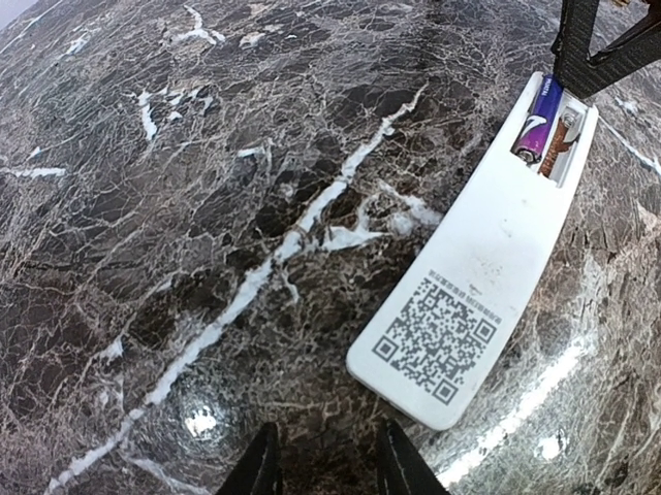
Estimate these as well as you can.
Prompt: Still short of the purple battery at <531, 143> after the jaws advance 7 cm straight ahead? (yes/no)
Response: no

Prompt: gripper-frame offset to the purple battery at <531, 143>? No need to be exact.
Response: 7 cm to the right / 8 cm up / 5 cm forward

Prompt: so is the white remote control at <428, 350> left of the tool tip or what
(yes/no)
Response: no

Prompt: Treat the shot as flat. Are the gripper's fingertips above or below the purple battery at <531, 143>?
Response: below

